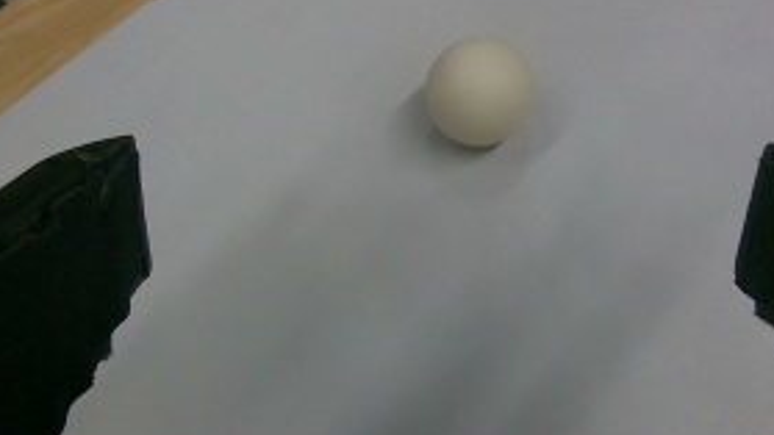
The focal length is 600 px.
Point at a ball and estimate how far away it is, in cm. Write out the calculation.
Position in the image: (475, 92)
Endpoints: (439, 134), (520, 54)
Apparent span = sqrt((520 - 439)**2 + (134 - 54)**2) = 114 px
True span ~ 4.1 cm
Distance from the camera = focal length * true span / apparent span = 600 * 4.1 / 114 = 21.6 cm
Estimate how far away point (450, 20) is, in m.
0.270
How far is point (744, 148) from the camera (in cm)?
22.0
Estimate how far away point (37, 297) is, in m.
0.064
